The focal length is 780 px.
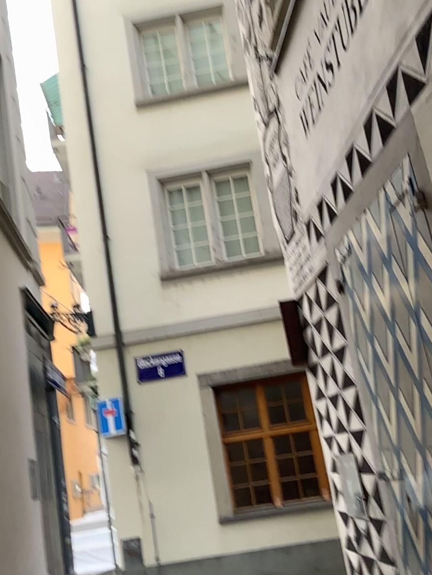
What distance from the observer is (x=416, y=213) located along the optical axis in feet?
10.8

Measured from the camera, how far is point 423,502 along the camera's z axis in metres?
3.76

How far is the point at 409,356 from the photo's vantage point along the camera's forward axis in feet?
12.0

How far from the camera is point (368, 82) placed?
11.7 ft

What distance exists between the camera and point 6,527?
450 cm

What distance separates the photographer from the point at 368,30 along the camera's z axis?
3513mm

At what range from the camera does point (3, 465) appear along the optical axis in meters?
4.70

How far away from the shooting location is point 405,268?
3.55m
